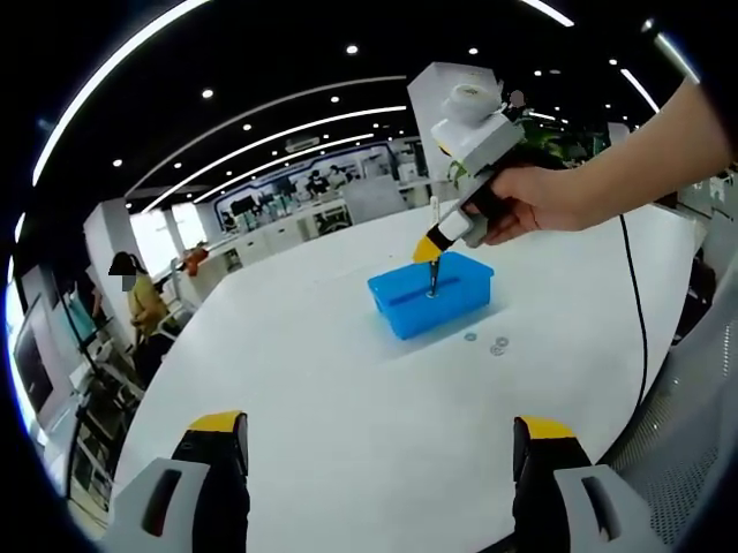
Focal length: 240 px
- line length pixel x=247, y=163 to the white table at x=323, y=402: 243.2 inches
- pixel x=276, y=265 depth from viewpoint: 34.1 inches
- the white table at x=323, y=402 distance from lens: 10.4 inches
- pixel x=519, y=411 range from camera: 7.5 inches
- camera-to-pixel x=459, y=108 distance: 5.7 inches
- pixel x=247, y=163 z distance from camera: 173.8 inches
- pixel x=444, y=188 depth (from camera): 125.0 inches
